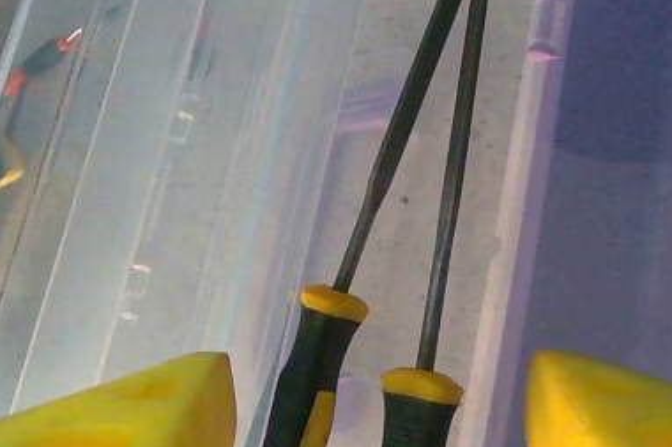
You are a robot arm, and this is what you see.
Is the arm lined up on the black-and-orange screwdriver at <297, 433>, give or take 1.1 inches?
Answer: No
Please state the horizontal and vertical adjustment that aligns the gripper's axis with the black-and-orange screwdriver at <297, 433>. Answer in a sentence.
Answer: Shift 0.7 inches to the left and 2.2 inches down.
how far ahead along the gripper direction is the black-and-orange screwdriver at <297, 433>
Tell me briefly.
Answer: 1.6 inches.
